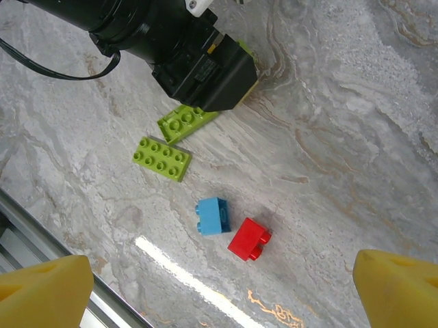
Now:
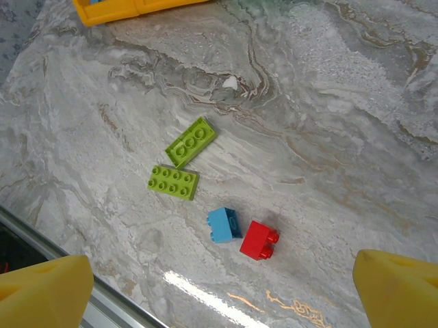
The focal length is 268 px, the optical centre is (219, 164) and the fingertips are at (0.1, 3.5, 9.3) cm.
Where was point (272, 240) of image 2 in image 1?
[265, 241]
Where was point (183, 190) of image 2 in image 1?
[172, 170]
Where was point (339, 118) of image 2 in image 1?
[356, 118]
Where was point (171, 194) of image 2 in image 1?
[158, 172]
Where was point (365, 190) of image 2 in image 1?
[371, 202]
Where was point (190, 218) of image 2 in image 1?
[176, 201]
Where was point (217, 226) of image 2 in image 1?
[206, 217]
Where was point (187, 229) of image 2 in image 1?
[170, 213]
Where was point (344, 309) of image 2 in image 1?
[327, 322]
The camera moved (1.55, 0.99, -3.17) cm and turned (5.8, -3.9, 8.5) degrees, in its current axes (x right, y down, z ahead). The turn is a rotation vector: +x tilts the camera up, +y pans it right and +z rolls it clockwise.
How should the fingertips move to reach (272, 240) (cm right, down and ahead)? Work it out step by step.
Match in image 1: (265, 241)
Lens distortion: small
Without the rotation = (265, 241) rotated by (-5.8, 3.9, -8.5) degrees = (299, 263)
Disparity in x = 299 − 272 = 27 px
Pixels from centre = 299 − 219 = 80 px
Depth = (focal length × move right − pixels from centre × move ahead) / disparity = (268 × 1.55 − 80 × (-3.17)) / 27 = (415.4 − (-253.6)) / 27 = 669 / 27 = 24.8 cm
Right of the camera = (x − centre x) × depth / focal length = (272 − 219) × 24.8 / 268 = 4.9 cm
Down from the camera = (y − centre y) × depth / focal length = (240 − 164) × 24.8 / 268 = 7.0 cm
From the fingertips = (right, down, depth) − fingertips = (4.9, 7.0, 24.8) − (0.1, 3.5, 9.3) = (4.8, 3.5, 15.5) cm
Between the fingers? no
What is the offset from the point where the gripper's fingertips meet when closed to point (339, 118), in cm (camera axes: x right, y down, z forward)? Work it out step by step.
Match in image 1: (356, 118)
Lens distortion: small
Without the rotation = (356, 118) rotated by (-5.8, 3.9, -8.5) degrees = (371, 123)
Disparity in x = 371 − 339 = 32 px
Pixels from centre = 371 − 219 = 152 px
Depth = (focal length × move right − pixels from centre × move ahead) / disparity = (268 × 1.55 − 152 × (-3.17)) / 32 = (415.4 − (-481.84)) / 32 = 897.24 / 32 = 28.0 cm
Right of the camera = (x − centre x) × depth / focal length = (339 − 219) × 28.0 / 268 = 12.5 cm
Down from the camera = (y − centre y) × depth / focal length = (118 − 164) × 28.0 / 268 = -4.8 cm
From the fingertips = (right, down, depth) − fingertips = (12.5, -4.8, 28.0) − (0.1, 3.5, 9.3) = (12.4, -8.3, 18.7) cm
Between the fingers? no
